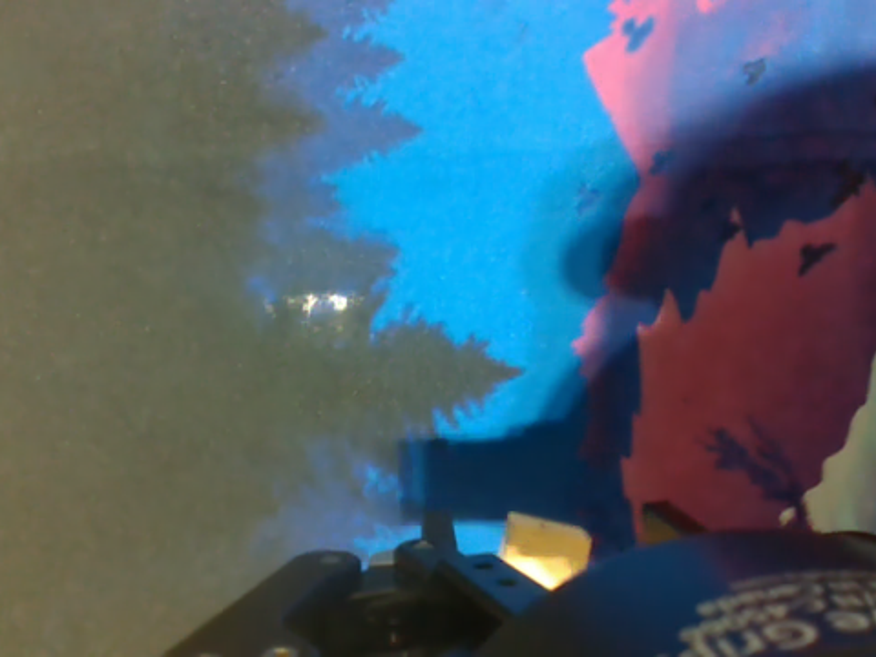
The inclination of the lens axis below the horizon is 88 deg.
